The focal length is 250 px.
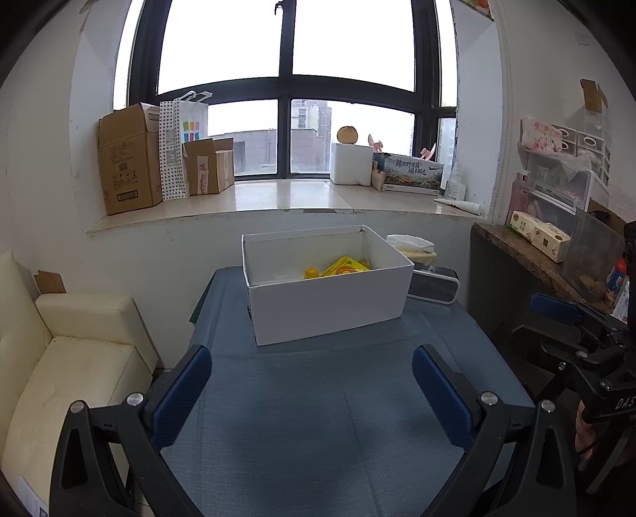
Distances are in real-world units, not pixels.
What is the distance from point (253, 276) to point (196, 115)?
0.789m

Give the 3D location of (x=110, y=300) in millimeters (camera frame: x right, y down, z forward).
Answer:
(-713, 91, 631)

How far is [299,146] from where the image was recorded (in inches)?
41.84

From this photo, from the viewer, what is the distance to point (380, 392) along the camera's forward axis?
1.041 feet

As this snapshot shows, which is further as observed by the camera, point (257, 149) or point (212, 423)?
point (257, 149)

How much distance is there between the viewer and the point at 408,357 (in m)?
0.373

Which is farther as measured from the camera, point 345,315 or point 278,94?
point 278,94

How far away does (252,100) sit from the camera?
2.934 feet

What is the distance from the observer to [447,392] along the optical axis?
74 millimetres

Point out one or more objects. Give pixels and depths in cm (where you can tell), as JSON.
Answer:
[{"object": "white box", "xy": [330, 306], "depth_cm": 39.0}, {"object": "blue tabletop", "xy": [318, 398], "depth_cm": 31.0}, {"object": "yellow snack packets", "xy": [344, 267]}]

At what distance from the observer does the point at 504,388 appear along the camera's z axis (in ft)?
0.949

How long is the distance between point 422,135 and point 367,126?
0.296m

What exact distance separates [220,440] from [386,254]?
1.462ft

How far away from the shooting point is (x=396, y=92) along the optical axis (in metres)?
0.916

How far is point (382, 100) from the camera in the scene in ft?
3.093

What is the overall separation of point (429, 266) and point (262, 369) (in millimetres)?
408

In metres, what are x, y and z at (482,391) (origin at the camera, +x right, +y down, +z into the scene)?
(0.276, 0.191, 0.295)

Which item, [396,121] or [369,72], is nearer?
[369,72]
